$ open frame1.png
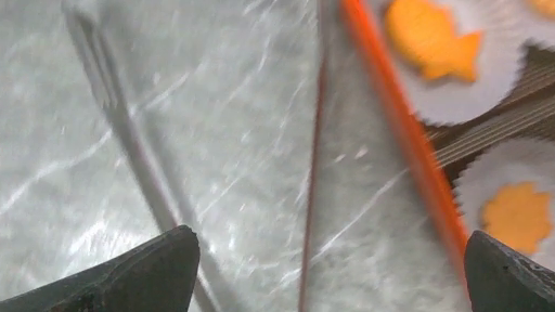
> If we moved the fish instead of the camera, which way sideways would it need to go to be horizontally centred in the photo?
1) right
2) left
2)
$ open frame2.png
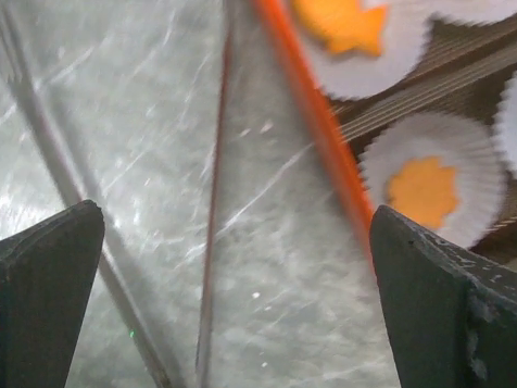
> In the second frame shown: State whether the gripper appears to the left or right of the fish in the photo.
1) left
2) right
1)
